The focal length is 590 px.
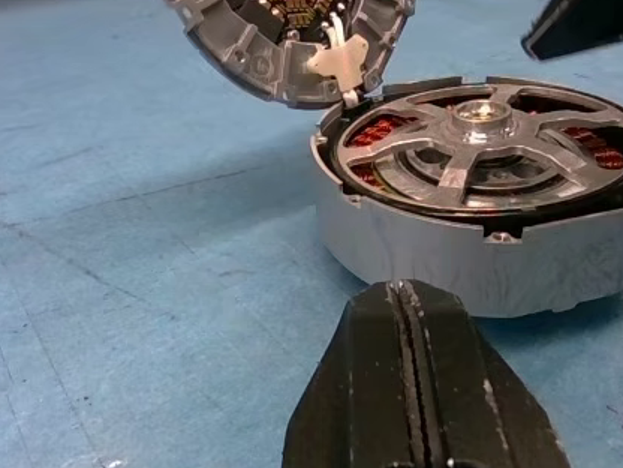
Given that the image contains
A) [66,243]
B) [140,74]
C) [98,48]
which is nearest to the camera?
[66,243]

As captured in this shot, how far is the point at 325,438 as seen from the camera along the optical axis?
6.7 centimetres

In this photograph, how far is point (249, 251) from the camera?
0.179m

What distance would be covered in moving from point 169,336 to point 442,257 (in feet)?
0.228

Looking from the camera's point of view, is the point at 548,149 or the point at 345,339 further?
the point at 548,149

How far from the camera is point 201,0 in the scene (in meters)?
0.150

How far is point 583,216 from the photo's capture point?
0.125 m

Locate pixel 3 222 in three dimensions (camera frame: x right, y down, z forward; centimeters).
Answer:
(-10.1, -0.4, 19.9)

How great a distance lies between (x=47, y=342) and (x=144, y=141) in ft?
0.380

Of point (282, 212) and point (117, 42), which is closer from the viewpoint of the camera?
point (282, 212)

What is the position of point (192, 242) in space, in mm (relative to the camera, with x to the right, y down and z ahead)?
(-36, 3, 184)

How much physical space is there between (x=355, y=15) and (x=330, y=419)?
5.70 inches

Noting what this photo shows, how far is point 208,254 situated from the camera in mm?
179

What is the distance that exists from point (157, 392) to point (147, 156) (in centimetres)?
12.2

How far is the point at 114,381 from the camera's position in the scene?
0.136 m

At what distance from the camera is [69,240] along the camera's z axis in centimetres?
18.8

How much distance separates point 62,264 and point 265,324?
6.8cm

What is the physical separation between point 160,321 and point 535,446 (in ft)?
0.362

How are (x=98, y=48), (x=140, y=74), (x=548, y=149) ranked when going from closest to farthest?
(x=548, y=149) < (x=140, y=74) < (x=98, y=48)

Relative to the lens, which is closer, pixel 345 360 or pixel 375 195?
pixel 345 360

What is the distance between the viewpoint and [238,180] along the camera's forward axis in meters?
0.214

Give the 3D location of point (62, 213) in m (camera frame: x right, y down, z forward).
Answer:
(-0.083, -0.007, 0.202)

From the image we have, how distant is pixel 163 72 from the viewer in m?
0.312
